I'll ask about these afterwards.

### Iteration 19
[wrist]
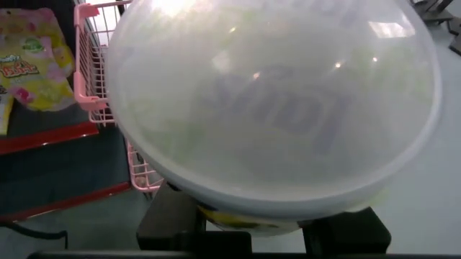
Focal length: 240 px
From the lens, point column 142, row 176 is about 98.5 centimetres away.

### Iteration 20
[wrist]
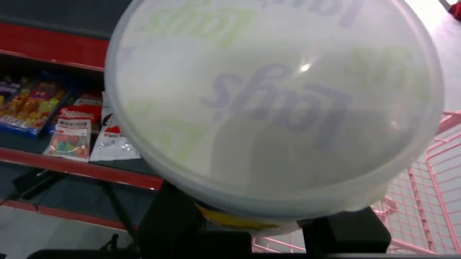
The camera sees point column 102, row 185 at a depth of 101.0 centimetres.

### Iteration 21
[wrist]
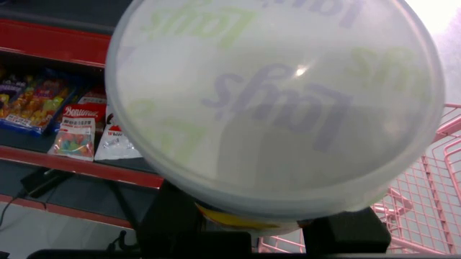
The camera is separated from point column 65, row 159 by 64.6 centimetres.

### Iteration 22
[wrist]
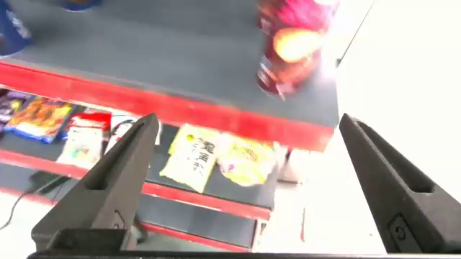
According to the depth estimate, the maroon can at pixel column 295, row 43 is 24.9 centimetres from the camera.
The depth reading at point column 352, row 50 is 69.2 centimetres.
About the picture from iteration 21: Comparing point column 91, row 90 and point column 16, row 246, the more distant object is point column 16, row 246.
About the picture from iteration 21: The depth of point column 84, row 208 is 96.0 centimetres.
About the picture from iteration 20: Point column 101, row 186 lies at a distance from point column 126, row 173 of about 46.1 centimetres.
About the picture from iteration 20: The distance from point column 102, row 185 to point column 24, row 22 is 84.5 centimetres.
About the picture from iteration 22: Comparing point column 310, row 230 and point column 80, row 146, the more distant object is point column 310, row 230.
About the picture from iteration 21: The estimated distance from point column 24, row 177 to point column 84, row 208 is 30.0 centimetres.
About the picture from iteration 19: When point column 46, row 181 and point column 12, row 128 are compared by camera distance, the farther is point column 46, row 181.
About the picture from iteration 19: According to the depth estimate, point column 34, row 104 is 61.9 centimetres from the camera.
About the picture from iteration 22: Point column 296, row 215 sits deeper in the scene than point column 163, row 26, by 78.0 centimetres.
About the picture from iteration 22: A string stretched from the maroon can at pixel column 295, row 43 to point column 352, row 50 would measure 55.1 centimetres.
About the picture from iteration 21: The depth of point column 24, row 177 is 99.1 centimetres.
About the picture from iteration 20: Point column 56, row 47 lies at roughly 31.2 centimetres from the camera.
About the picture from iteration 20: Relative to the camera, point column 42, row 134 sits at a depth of 68.0 centimetres.
